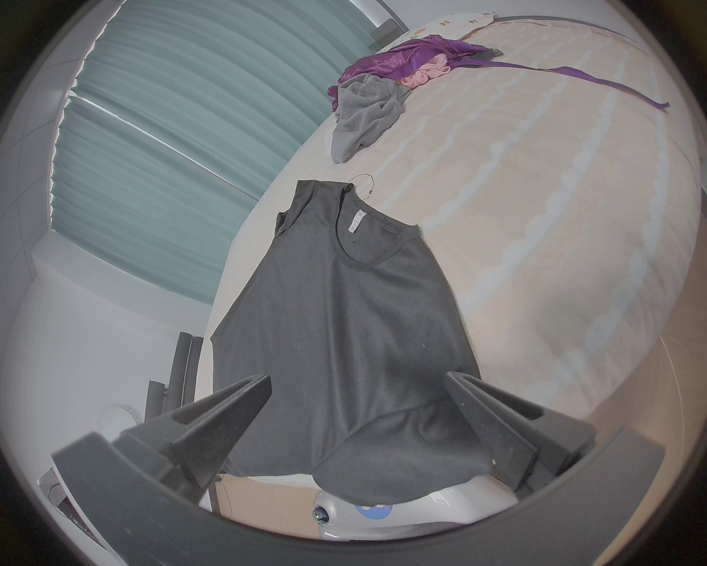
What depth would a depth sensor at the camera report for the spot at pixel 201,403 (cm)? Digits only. 5.1
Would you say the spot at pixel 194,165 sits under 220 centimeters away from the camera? yes
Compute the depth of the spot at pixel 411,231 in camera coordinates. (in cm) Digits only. 16.8
